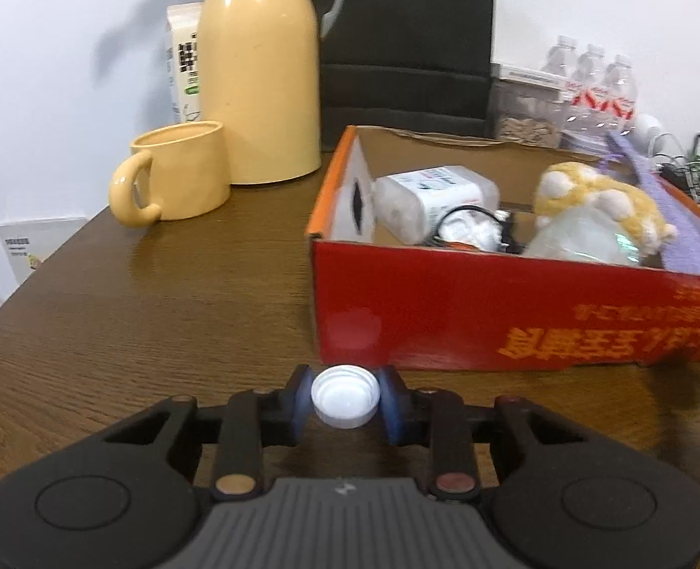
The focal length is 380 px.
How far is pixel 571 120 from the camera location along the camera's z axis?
1.658ft

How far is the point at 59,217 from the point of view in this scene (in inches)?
28.18

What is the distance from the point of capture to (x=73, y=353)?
7.10 inches

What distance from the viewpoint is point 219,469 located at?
64 mm

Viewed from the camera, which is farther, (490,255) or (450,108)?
(450,108)

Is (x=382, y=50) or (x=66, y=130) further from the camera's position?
(x=66, y=130)

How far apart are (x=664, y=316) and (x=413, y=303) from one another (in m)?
0.140

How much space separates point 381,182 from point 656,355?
0.237 meters

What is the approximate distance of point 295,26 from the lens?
31.8 cm

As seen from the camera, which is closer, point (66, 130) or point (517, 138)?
point (517, 138)

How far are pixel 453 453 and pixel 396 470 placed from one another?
76 millimetres

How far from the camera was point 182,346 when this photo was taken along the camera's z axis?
0.193 metres

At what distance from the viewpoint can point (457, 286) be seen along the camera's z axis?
0.144 meters

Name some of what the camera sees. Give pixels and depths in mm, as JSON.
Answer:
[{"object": "white bottle cap", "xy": [344, 397], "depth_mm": 131}, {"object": "bench", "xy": [148, 298], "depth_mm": 227}]

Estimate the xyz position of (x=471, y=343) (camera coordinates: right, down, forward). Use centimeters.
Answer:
(5.5, 2.7, 16.3)

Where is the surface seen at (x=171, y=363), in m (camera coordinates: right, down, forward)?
(-0.095, 0.042, 0.182)

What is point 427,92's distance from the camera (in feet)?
1.496

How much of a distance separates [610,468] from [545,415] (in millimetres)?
30
